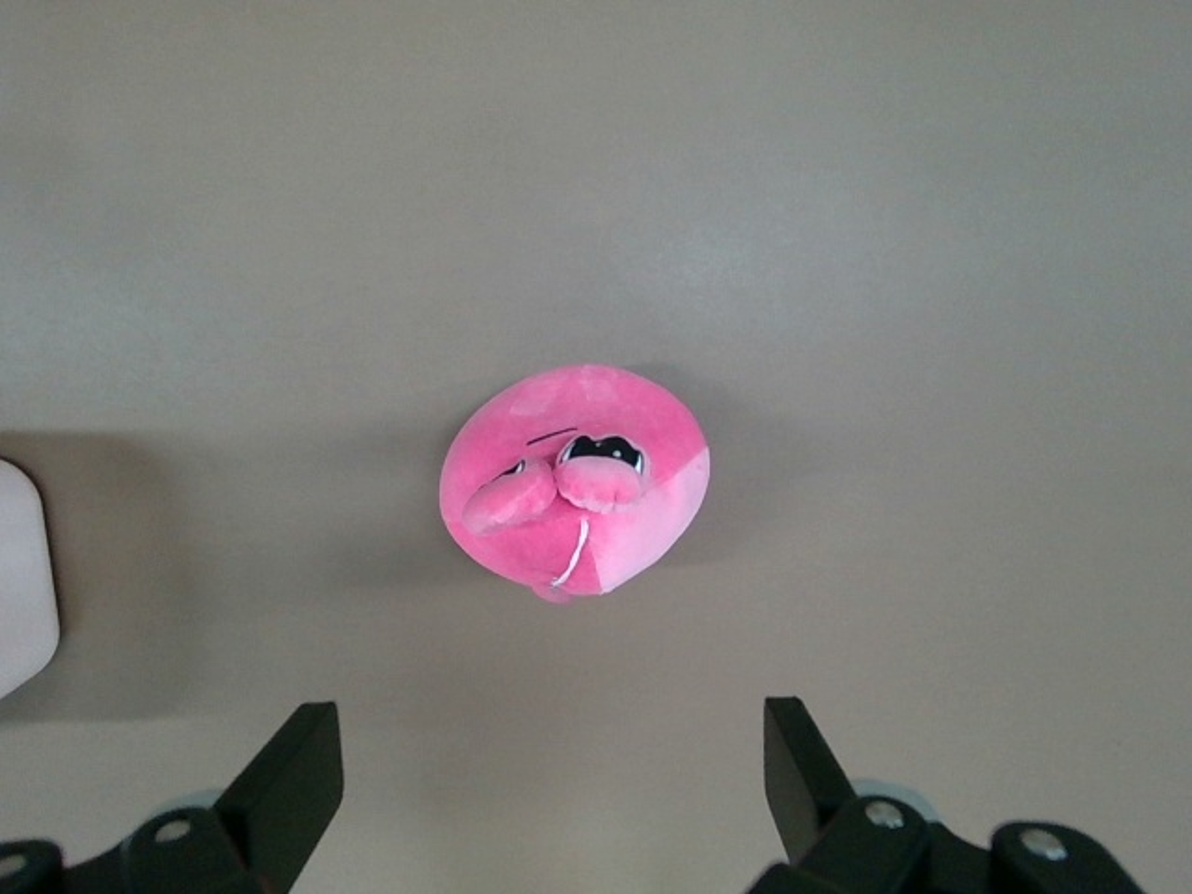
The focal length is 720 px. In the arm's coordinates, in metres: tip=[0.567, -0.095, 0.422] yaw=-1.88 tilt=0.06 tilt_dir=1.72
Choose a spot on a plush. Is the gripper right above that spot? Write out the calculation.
Plush: at (572, 483)
Going straight down, the gripper lands at: (600, 494)
Gap right in the picture ≈ -0.015 m
Gap up in the picture ≈ 0.006 m
Picture right, in the arm's axes = (cos(yaw), sin(yaw)) = (cos(-1.88), sin(-1.88)) = (-0.304, -0.953)
Picture up, in the arm's axes = (-sin(yaw), cos(yaw)) = (0.953, -0.304)
Move = gap right · picture right + gap up · picture up = -0.015 · (-0.304, -0.953) + 0.006 · (0.953, -0.304) = (0.010, 0.012) m
Target = tip + move = (0.567, -0.095) + (0.010, 0.012) = (0.577, -0.083) m
Distance to move = √(0.010² + 0.012²) = 0.016 m
Lined up (within 0.02 m)? 0.016 < 0.02, so yes
